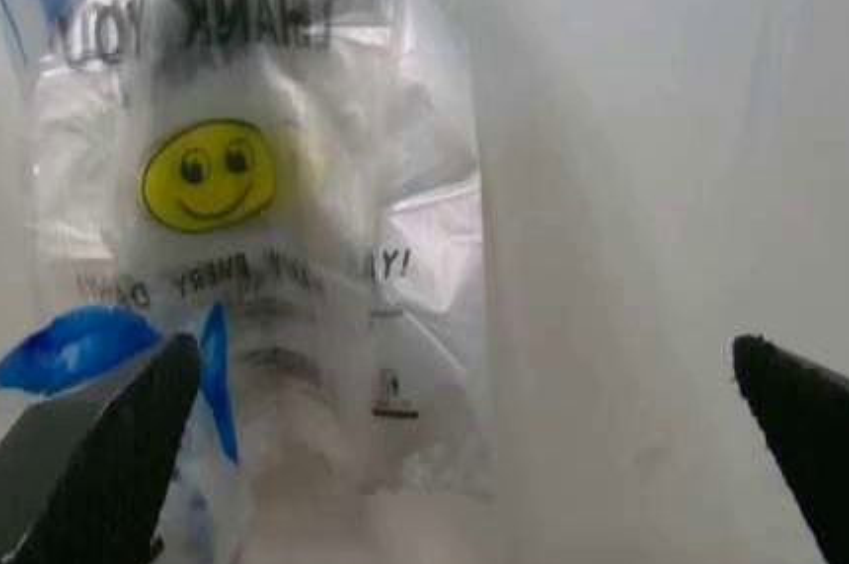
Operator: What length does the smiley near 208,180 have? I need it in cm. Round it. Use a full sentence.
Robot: Based on the photo, the length of the smiley near 208,180 is estimated at 9 cm.
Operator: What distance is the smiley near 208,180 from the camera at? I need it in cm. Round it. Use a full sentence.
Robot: From the lens, the smiley near 208,180 is about 47 cm away.
